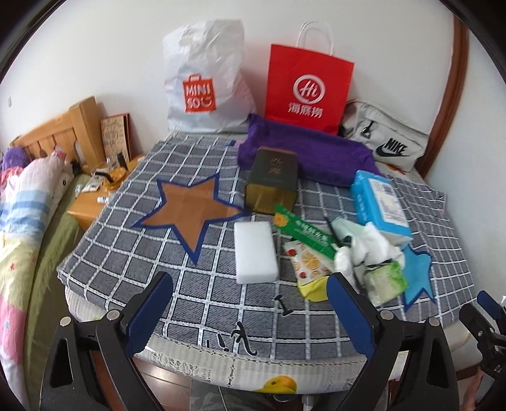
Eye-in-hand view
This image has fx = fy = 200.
the white foam block measured width ... 5 cm.
the grey Nike pouch camera range ... 45 cm.
estimated depth of the green sachet at pixel x=287, y=221 ... 23 cm.
camera range to the red bag at pixel x=308, y=84 ... 41 cm.
nearer the camera, the orange star at pixel x=188, y=209 or the white foam block ... The white foam block.
